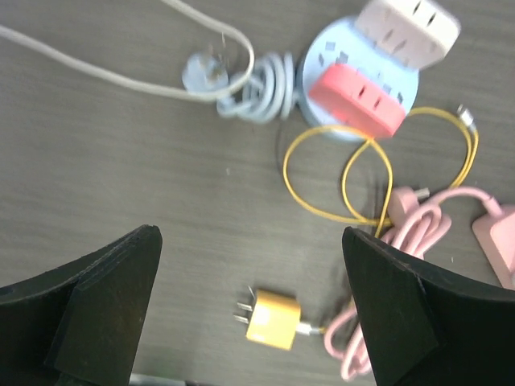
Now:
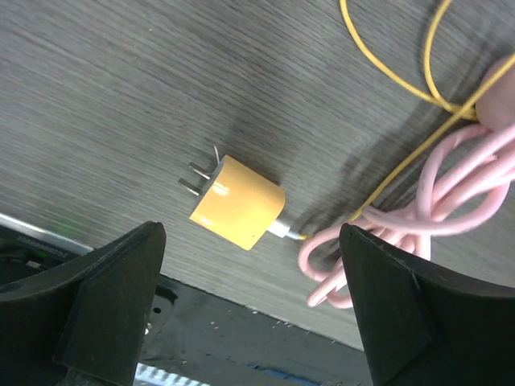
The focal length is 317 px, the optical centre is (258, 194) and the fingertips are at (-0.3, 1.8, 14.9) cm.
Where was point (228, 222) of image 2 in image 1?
[270, 333]
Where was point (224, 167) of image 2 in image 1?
[258, 297]
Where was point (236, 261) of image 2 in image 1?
[284, 362]
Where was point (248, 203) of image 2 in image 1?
[279, 316]
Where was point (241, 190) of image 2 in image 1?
[272, 309]
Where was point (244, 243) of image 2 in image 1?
[285, 344]
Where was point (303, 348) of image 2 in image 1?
out of view
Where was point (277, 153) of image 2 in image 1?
[286, 279]
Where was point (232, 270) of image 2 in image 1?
[284, 370]
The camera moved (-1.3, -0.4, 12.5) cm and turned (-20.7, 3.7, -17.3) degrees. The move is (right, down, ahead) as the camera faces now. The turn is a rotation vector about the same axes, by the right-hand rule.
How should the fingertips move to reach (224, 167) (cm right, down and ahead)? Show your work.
In image 1: (258, 297)
Lens distortion: small
Corrected for the turn = (258, 297) rotated by (20.7, -3.7, 17.3) degrees = (226, 173)
Disparity in y = 173 - 167 = 6 px, too small to triangulate
Depth by eye ≈ 17.2 cm
Right of the camera = (x - centre x) · depth / focal length = (224 - 258) · 17.2 / 317 = -1.8 cm
Down from the camera = (y - centre y) · depth / focal length = (167 - 194) · 17.2 / 317 = -1.5 cm
From the fingertips = (right, down, depth) - fingertips = (-1.8, -1.5, 17.2) - (-0.3, 1.8, 14.9) = (-1.5, -3.3, 2.3) cm
Between the fingers? no
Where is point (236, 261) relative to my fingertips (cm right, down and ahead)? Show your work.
In image 1: (284, 362)
Lens distortion: small
Corrected for the turn = (284, 362) rotated by (20.7, -3.7, 17.3) degrees = (232, 233)
Disparity in y = 233 - 261 = -28 px
Pixels from centre = 233 - 194 = 39 px
Depth = (focal length · move down - pixels from centre · move ahead) / disparity = (317 · (-0.4) - 39 · 12.5) / (-28) = (-126.8 - 487.5) / (-28) = -614.3 / (-28) = 21.9 cm
Right of the camera = (x - centre x) · depth / focal length = (236 - 258) · 21.9 / 317 = -1.5 cm
Down from the camera = (y - centre y) · depth / focal length = (261 - 194) · 21.9 / 317 = 4.6 cm
From the fingertips = (right, down, depth) - fingertips = (-1.5, 4.6, 21.9) - (-0.3, 1.8, 14.9) = (-1.2, 2.8, 7.0) cm
Between the fingers? no
